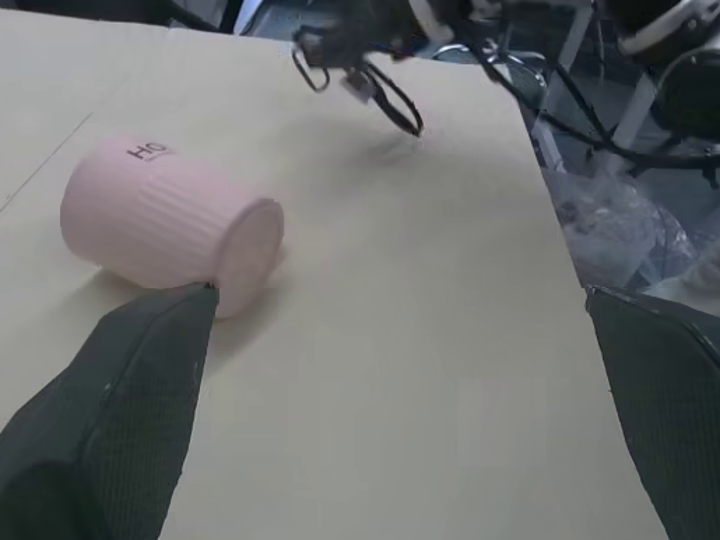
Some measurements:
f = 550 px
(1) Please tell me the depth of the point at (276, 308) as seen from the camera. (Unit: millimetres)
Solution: 336
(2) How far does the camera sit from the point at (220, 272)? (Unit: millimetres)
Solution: 290
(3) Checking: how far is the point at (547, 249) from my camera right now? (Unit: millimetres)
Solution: 423
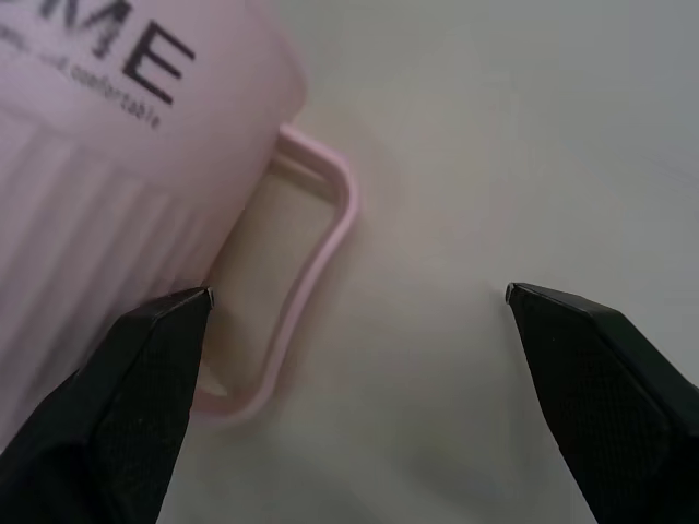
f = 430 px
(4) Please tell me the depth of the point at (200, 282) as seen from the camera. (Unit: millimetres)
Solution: 100
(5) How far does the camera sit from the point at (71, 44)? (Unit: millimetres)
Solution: 69
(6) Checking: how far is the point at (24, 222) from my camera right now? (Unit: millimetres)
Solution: 67
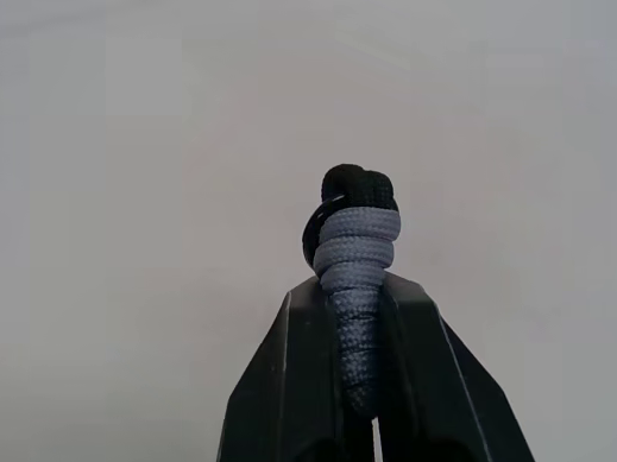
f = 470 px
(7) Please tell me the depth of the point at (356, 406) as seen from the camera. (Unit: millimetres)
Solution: 70
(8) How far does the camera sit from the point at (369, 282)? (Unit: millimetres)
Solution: 79
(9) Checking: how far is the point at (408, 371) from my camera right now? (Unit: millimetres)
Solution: 62
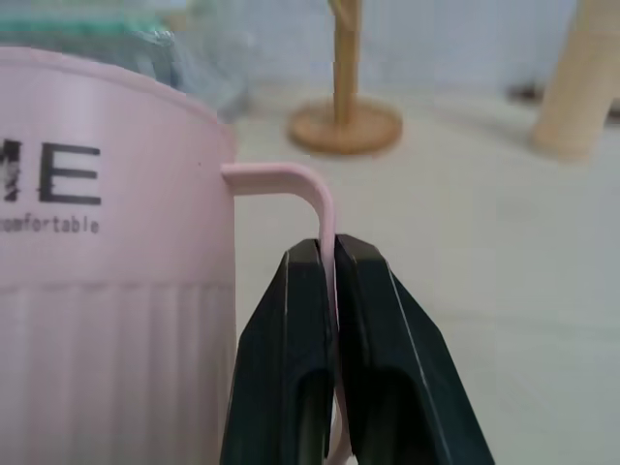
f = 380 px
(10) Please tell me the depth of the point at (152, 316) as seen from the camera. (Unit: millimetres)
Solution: 73
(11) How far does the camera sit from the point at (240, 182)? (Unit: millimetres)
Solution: 97
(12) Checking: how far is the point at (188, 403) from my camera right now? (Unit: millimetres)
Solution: 75
